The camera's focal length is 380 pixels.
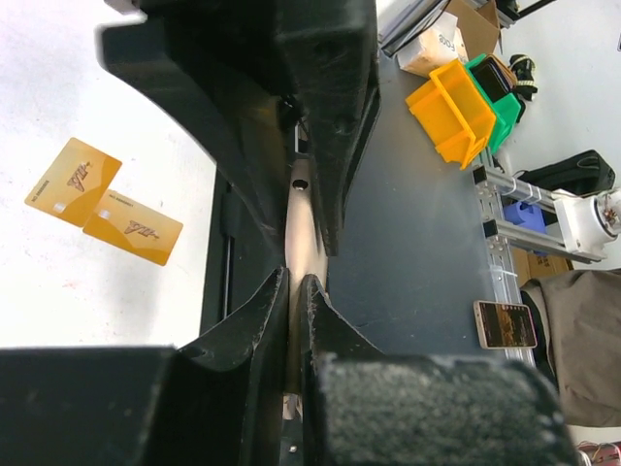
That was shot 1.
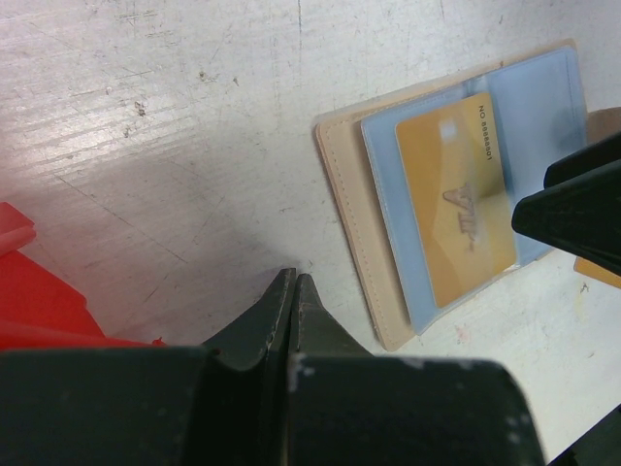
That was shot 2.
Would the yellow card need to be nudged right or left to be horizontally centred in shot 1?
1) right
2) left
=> 1) right
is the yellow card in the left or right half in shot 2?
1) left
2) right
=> 2) right
